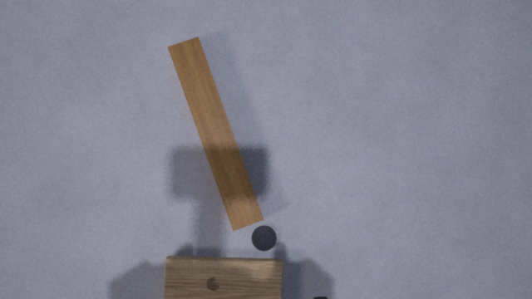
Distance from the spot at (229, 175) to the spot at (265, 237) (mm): 61
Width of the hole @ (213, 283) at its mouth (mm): 11
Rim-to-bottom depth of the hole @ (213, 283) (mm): 3
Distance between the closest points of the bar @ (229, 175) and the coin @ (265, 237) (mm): 5
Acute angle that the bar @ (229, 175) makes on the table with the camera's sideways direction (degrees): 70
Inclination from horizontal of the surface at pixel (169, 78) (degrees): 0
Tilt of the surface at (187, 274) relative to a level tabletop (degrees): 0
